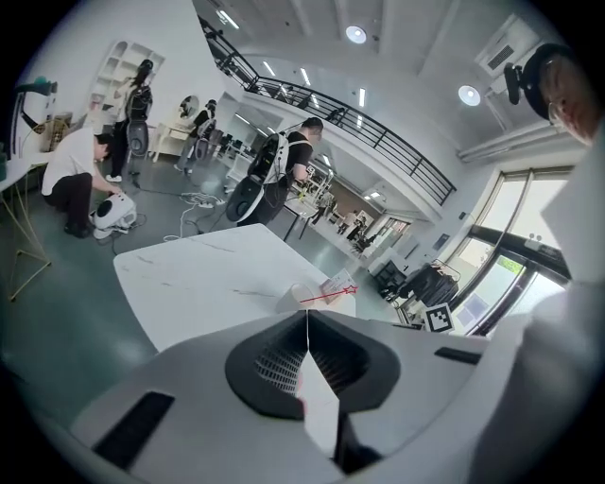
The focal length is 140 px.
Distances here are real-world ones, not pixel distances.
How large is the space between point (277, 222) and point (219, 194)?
1335 mm

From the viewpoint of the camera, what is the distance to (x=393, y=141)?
306.8 centimetres

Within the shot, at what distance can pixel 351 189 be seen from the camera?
15.417 ft

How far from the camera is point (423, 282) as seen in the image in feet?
7.43

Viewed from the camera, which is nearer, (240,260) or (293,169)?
(240,260)

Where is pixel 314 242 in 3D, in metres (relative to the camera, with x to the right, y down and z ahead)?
(0.264, 0.044, 3.636)

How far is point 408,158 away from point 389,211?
6.538 feet

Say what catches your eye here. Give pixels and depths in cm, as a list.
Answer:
- cup (295, 298): 38.7 cm

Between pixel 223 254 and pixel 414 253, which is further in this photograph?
pixel 414 253

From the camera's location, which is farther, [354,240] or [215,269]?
[354,240]

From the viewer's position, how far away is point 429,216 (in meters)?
3.15

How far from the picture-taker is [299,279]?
0.61 meters

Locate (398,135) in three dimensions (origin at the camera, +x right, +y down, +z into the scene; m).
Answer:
(2.649, -2.957, 3.035)

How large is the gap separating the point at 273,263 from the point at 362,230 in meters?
4.73

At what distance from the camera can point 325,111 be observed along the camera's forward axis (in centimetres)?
364.4

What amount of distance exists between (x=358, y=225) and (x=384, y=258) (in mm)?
1439

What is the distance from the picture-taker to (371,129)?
3.23 metres

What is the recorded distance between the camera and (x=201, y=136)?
1.97 m
